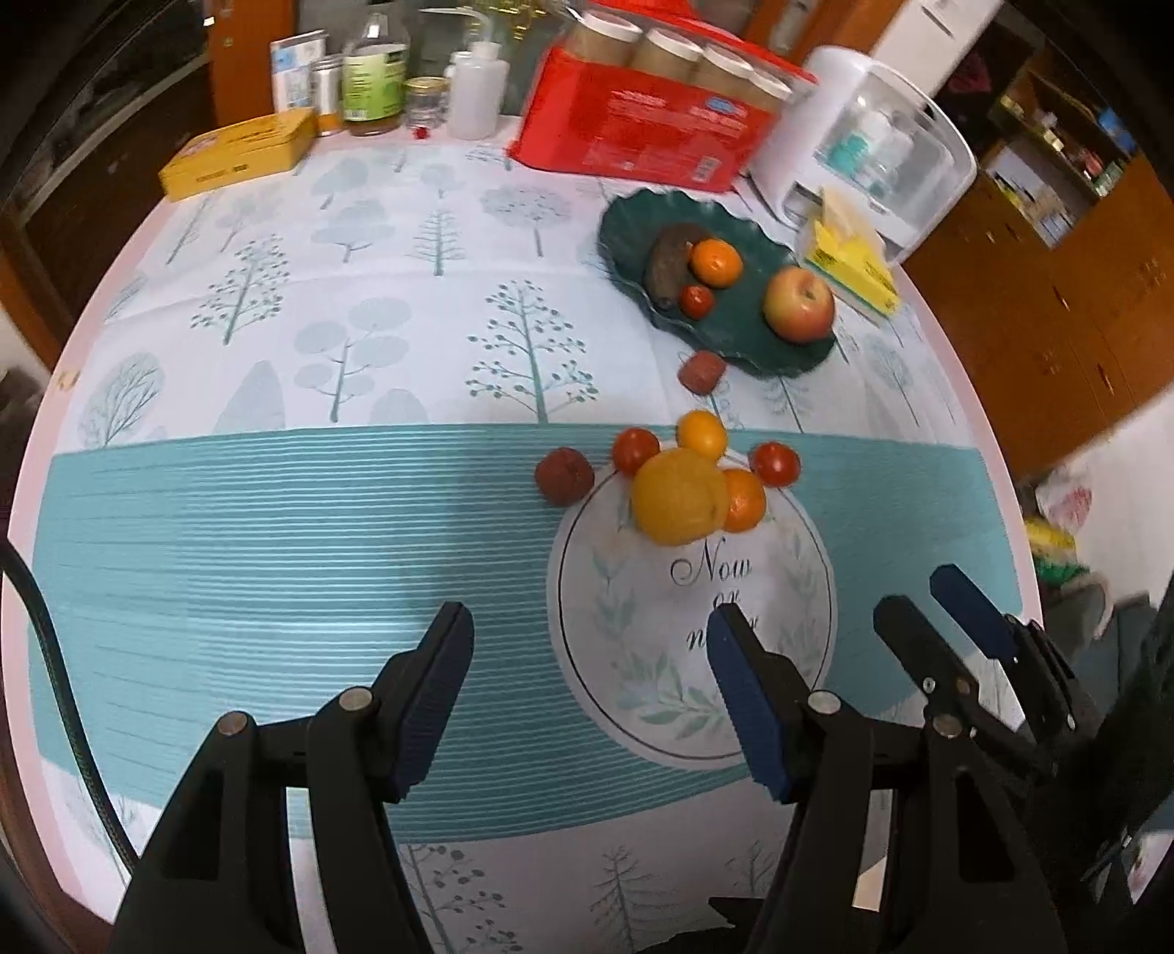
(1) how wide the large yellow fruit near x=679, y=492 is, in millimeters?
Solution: 52 mm
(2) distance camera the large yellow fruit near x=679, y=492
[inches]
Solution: 8.8 in
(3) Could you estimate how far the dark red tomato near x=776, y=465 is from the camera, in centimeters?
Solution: 28.2 cm
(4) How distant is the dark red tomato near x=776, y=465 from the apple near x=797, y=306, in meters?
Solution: 0.155 m
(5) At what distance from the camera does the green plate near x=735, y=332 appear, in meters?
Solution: 0.350 m
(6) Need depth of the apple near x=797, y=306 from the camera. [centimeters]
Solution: 32.6 cm
